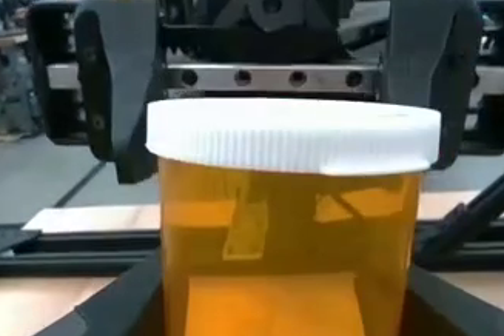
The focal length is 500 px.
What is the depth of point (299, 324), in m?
0.07
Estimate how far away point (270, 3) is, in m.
0.18
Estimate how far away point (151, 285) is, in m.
0.09
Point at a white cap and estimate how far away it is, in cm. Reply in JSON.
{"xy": [290, 136], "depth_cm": 6.7}
